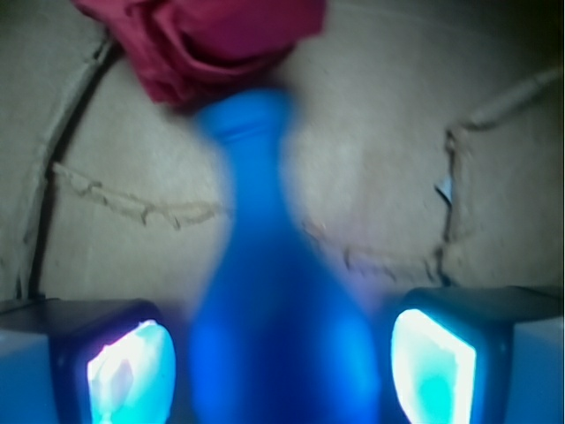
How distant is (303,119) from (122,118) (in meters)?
0.046

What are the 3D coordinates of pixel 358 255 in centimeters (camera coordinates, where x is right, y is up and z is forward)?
(2.2, -0.9, 7.0)

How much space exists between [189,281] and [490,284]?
0.073 m

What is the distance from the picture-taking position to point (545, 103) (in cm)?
6.9

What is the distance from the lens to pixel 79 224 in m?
0.071

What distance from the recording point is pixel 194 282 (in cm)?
7.1

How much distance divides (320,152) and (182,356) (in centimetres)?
6.1

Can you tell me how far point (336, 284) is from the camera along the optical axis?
6.9 cm

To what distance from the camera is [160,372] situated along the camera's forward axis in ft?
0.213

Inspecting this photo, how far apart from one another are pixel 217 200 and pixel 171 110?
0.026 m

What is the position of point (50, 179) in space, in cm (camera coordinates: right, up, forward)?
(-5.6, 0.9, 7.1)

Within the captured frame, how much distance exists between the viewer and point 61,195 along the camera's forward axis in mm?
72

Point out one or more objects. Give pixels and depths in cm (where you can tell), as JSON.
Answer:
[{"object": "crumpled red paper ball", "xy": [199, 40], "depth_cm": 4.1}, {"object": "blue bottle", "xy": [273, 291]}]

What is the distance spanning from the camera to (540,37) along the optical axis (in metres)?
0.070

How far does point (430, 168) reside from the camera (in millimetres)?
71
